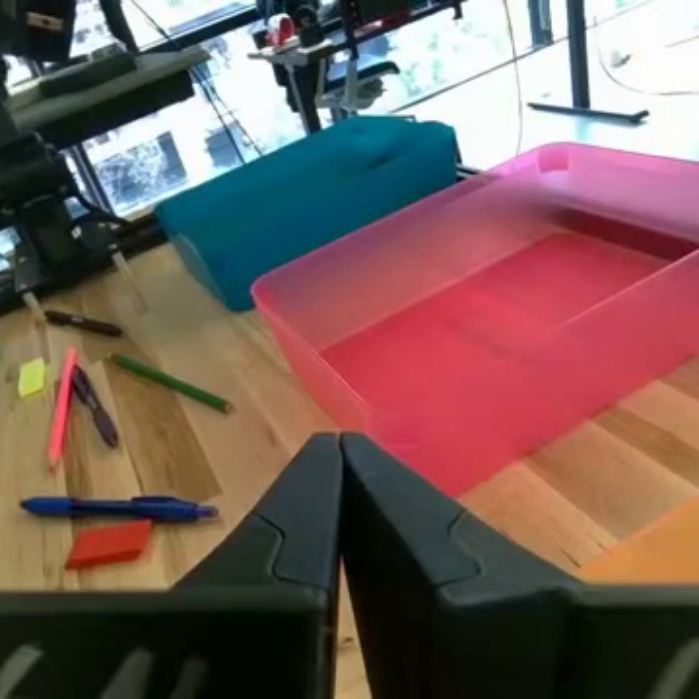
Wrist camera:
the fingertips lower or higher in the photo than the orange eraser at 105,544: higher
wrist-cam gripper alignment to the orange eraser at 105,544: left by 108mm and down by 163mm
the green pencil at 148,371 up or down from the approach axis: down
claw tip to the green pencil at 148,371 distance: 397mm
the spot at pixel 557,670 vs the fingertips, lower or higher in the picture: lower
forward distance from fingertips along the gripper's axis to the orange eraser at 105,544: 188mm
